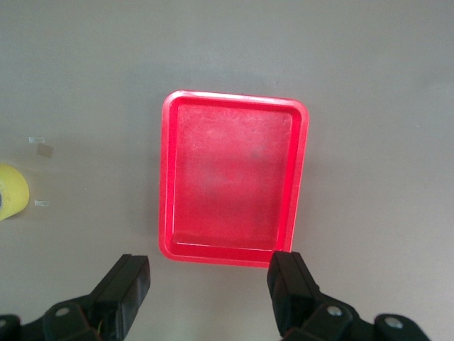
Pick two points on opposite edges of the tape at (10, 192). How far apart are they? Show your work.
Physical size ≈ 9.3 cm
Edge pixels: (14, 168), (14, 214)
Size in pixels = 214 - 168 = 46 px
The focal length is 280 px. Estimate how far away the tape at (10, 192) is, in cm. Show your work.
Depth = focal length × physical size / size in pixels = 280 × 9.3 / 46 = 56.6 cm
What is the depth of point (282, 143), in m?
0.530
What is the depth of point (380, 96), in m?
0.510
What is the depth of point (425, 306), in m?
0.599
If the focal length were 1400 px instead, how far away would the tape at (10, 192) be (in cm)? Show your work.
Depth = focal length × physical size / size in pixels = 1400 × 9.3 / 46 = 283.0 cm
